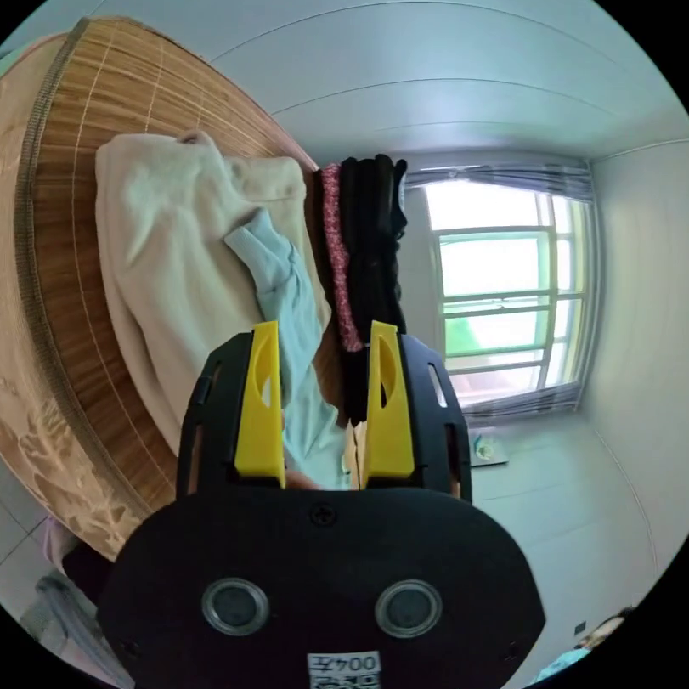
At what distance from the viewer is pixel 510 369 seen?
274.8 cm

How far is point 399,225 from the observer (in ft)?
2.14

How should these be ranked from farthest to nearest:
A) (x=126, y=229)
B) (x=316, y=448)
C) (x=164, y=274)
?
(x=316, y=448) → (x=164, y=274) → (x=126, y=229)

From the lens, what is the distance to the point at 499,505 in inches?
71.54

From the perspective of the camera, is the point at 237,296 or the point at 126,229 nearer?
the point at 126,229

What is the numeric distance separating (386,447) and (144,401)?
21.5 cm

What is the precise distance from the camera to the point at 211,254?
0.18 meters

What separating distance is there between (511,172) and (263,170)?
2.83 meters

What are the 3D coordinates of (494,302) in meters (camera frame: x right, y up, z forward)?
(1.738, 0.452, 2.473)

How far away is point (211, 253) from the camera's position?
183 mm

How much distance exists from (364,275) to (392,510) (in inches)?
28.31

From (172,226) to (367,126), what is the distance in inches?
80.35

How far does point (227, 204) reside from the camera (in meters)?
0.19

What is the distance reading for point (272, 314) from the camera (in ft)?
0.85

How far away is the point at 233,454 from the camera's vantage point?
0.06 m

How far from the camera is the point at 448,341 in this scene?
2756 millimetres

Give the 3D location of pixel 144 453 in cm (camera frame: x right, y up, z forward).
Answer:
(-18.1, -10.5, 16.1)

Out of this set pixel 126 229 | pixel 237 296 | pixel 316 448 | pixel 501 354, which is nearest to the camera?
pixel 126 229

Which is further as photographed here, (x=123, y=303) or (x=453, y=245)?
(x=453, y=245)

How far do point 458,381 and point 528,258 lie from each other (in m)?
1.73

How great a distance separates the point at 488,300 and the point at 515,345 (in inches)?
28.94

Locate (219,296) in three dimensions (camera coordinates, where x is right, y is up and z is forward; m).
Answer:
(-0.112, 0.043, 0.194)

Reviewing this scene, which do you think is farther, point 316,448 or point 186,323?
point 316,448
